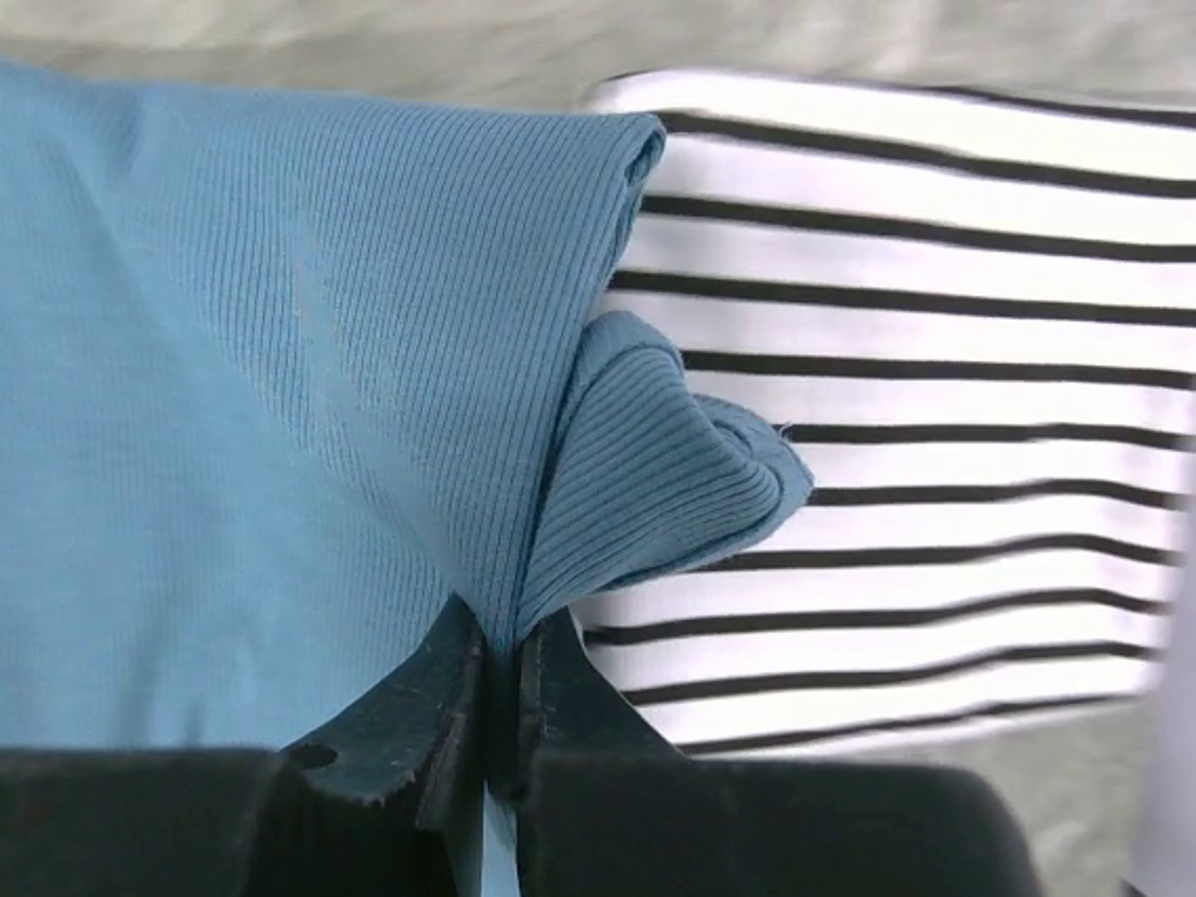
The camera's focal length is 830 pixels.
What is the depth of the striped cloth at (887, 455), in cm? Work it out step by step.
Real span ≈ 21.7 cm
Edge pixels: (880, 744), (896, 89)
Span in the image = √((896 − 880)² + (744 − 89)²) = 655 px
Distance = focal length × real span / span in the image = 830 × 21.7 / 655 = 27.5 cm
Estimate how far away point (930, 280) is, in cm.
24.9
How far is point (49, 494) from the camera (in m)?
0.18
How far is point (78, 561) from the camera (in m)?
0.19
